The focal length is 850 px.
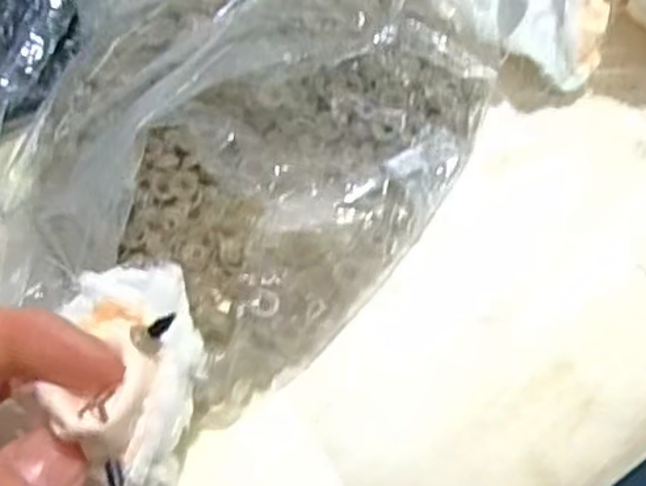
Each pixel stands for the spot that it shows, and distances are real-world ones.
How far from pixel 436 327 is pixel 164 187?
0.10 metres

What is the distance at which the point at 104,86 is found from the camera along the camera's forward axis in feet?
0.92

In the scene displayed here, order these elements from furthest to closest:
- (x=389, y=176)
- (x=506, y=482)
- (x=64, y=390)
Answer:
(x=389, y=176), (x=506, y=482), (x=64, y=390)

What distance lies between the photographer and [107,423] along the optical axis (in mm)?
187

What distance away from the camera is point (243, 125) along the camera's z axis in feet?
0.93

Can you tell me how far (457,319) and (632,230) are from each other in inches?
2.42

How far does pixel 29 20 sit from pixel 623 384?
222 mm

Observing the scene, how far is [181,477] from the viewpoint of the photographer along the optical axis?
0.809 ft

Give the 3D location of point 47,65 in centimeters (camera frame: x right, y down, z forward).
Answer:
(-9.2, -6.0, 28.0)

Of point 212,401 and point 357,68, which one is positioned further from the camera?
point 357,68

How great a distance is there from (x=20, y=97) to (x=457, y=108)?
144 millimetres

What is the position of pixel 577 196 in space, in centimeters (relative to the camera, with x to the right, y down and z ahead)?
(8.1, -1.5, 27.5)

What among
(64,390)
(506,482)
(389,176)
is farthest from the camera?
(389,176)

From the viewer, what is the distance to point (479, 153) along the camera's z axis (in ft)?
0.93

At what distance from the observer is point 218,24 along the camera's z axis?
28.5cm

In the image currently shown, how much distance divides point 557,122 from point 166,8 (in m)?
0.14

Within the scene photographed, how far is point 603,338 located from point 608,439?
0.098 ft

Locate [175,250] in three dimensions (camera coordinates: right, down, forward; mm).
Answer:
(-47, 2, 268)

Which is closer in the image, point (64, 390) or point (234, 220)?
point (64, 390)

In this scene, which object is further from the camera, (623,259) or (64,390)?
(623,259)

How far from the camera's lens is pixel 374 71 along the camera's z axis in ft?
0.91

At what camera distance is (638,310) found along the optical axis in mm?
256

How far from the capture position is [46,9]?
11.14 inches
